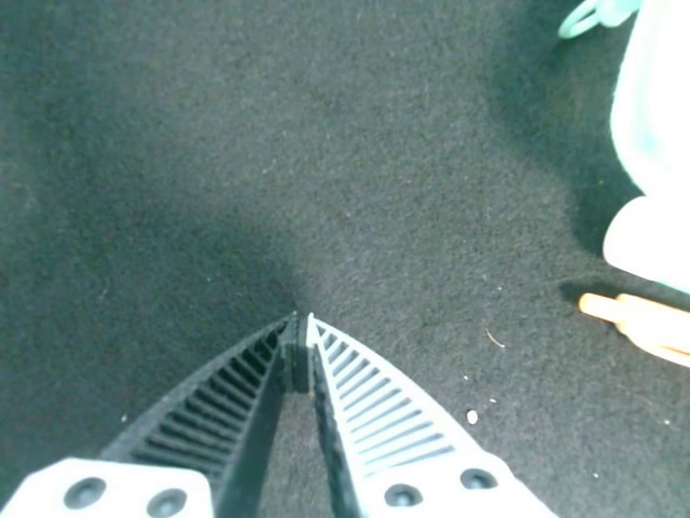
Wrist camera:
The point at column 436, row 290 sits 13 centimetres from the camera.
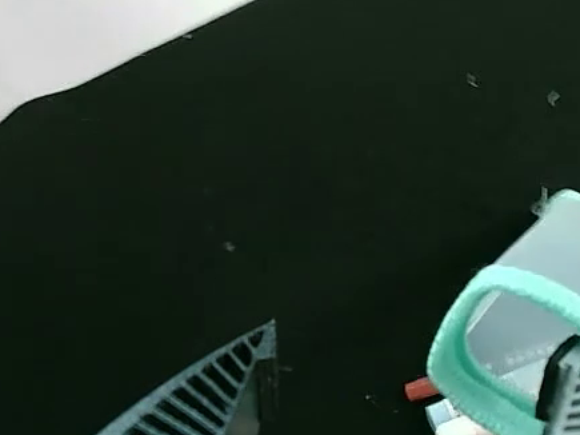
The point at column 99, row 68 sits 41 centimetres from the camera.
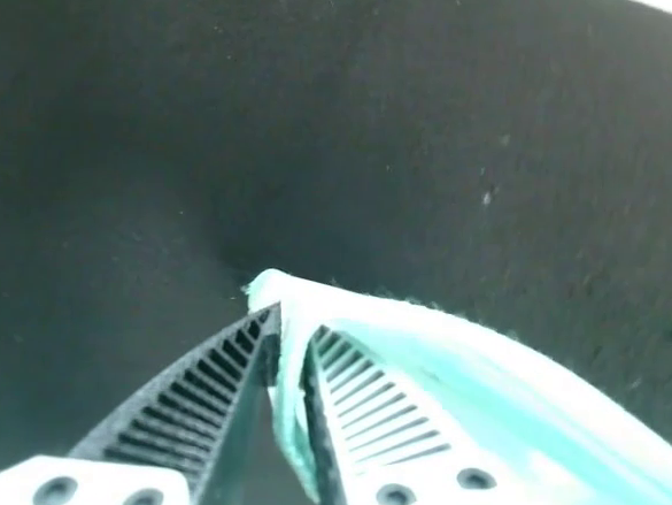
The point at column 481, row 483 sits 8 centimetres from the camera.
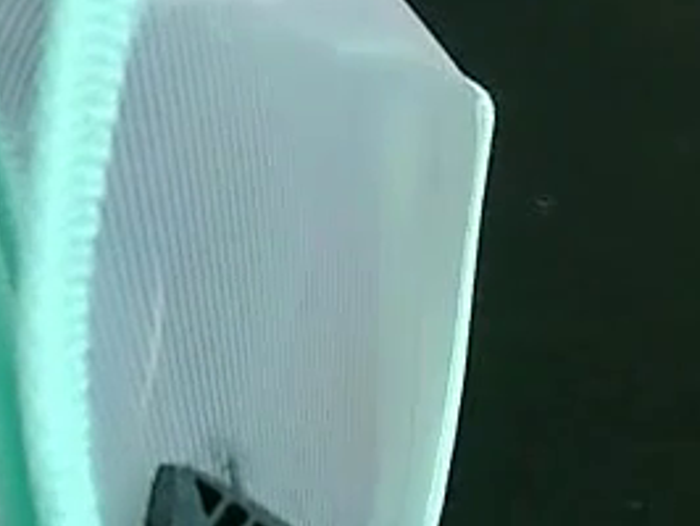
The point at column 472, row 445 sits 32 centimetres from the camera.
